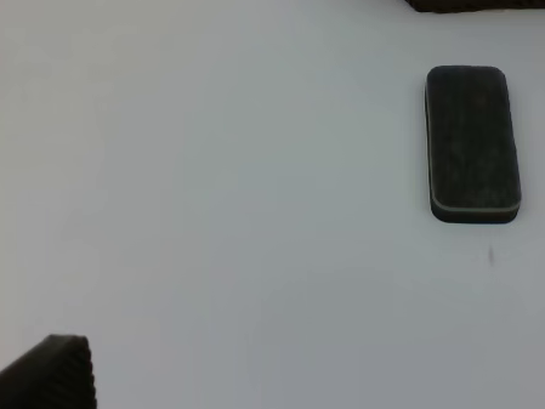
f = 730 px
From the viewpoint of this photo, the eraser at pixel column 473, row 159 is 0.42 m away.
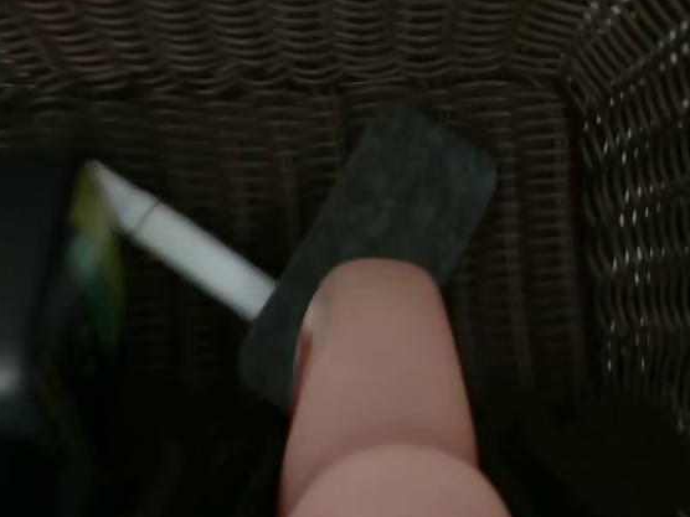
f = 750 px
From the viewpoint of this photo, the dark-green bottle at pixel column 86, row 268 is 0.22 m away.
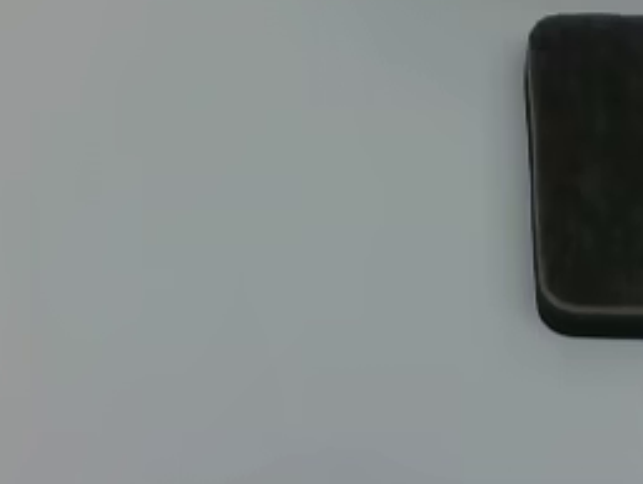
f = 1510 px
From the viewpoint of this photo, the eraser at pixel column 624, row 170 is 0.44 m away.
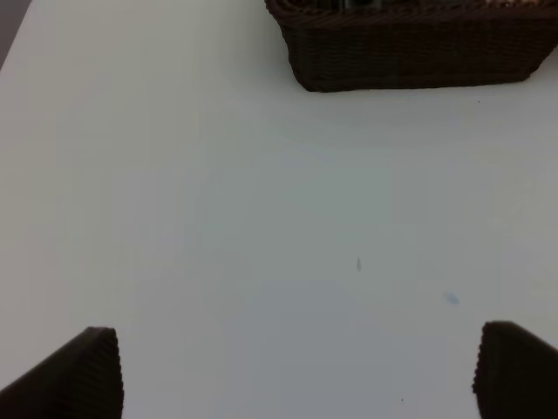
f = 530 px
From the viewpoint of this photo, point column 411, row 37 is 0.46 m away.
